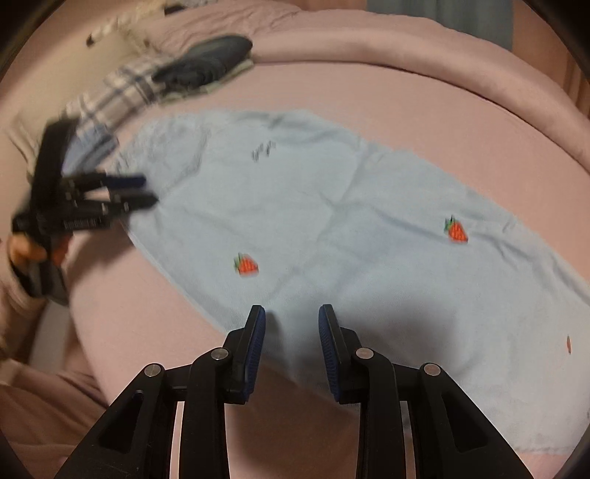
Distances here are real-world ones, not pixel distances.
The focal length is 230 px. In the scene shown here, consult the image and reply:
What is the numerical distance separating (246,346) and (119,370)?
177mm

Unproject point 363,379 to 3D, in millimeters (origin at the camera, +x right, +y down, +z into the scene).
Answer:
(25, 45, 69)

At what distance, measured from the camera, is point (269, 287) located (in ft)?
0.505

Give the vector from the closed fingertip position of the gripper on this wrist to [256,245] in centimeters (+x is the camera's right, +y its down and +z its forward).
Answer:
(-2.9, -4.1, 4.2)

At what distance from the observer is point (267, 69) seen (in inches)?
15.89

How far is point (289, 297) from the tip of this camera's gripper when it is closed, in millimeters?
20

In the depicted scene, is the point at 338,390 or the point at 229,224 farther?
the point at 229,224

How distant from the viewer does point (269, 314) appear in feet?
0.481

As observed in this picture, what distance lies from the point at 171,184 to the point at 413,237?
0.823 feet

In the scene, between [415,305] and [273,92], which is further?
[273,92]

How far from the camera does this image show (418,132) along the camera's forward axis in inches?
7.84

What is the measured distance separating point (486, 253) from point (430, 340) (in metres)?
0.080

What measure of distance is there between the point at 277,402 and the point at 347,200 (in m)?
0.152

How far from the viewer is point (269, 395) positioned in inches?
5.00

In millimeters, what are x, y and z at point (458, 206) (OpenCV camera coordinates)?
(132, -36, 146)

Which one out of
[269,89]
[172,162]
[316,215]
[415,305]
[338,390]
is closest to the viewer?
[338,390]

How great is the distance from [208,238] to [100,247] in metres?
0.196

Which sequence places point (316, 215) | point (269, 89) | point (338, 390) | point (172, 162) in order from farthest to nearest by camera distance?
point (269, 89)
point (172, 162)
point (316, 215)
point (338, 390)

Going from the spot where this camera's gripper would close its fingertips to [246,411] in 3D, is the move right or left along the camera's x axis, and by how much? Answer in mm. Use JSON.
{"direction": "left", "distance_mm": 33}

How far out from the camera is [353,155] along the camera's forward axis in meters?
0.190

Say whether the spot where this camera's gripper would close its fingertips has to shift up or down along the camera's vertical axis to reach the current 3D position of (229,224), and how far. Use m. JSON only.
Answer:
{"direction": "up", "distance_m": 0.058}

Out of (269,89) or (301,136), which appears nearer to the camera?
(301,136)

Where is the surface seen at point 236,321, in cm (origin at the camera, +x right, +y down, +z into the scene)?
(-3.9, 4.9, 15.0)

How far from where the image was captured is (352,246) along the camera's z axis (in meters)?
0.152

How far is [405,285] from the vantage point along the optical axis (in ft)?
0.435

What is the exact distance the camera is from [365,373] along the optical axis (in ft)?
0.230

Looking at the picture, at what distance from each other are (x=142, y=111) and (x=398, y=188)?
0.698 metres
